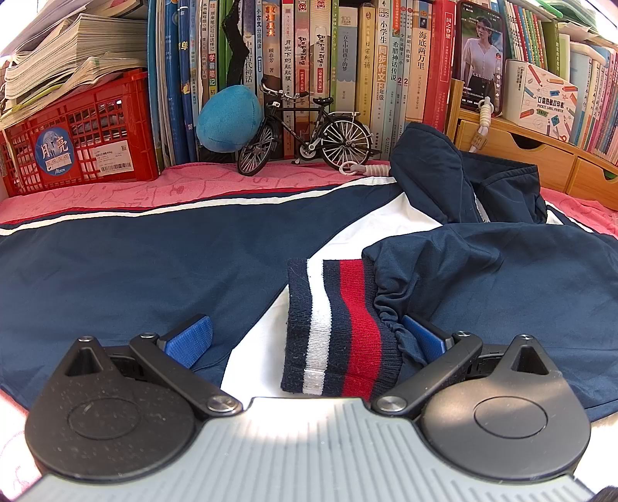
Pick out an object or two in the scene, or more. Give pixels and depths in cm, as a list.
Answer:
- striped cuff [340,328]: 11.2 cm

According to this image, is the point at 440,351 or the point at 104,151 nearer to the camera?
the point at 440,351

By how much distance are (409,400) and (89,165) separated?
0.418 m

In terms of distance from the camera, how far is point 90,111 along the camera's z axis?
24.7cm

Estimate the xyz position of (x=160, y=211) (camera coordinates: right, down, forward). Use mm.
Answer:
(-124, -33, 217)

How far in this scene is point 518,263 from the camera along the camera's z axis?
0.162 metres

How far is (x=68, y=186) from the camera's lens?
303 mm

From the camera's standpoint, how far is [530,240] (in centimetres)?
16.9

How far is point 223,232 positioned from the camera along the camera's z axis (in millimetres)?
187

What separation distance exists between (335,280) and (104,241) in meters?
0.185

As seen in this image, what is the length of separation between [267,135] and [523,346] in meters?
0.291

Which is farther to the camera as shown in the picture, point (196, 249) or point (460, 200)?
point (460, 200)

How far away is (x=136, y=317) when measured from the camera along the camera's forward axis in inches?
5.55

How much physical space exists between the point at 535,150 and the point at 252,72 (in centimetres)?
38.0

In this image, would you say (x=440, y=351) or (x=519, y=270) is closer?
(x=440, y=351)

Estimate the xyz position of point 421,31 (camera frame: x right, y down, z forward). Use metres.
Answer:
(0.134, -0.259, 0.248)

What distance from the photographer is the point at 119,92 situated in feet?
0.773

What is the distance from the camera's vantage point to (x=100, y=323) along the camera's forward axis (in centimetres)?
13.6
